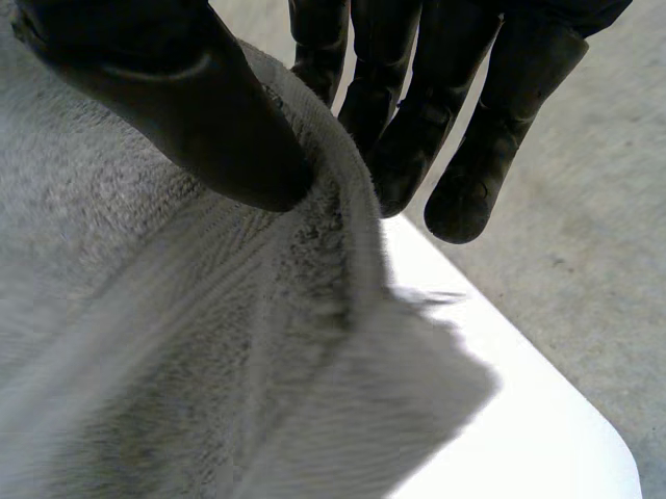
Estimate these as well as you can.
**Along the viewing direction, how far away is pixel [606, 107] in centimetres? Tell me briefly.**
The camera is 48.5cm from pixel [606, 107].

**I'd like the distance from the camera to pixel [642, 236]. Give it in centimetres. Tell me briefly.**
Pixel [642, 236] sits about 48.9cm away.

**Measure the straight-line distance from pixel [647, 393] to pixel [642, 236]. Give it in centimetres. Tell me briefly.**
Around 20.3cm, point to point.

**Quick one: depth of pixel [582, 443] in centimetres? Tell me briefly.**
The depth is 48.3cm.

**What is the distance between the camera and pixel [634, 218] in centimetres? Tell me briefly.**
The camera is 49.0cm from pixel [634, 218].

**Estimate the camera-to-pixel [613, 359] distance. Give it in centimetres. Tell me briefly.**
That's 53.1cm.

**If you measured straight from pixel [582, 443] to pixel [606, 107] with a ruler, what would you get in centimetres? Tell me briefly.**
40.2cm

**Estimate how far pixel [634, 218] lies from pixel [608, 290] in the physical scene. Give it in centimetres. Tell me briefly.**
approx 9.5cm

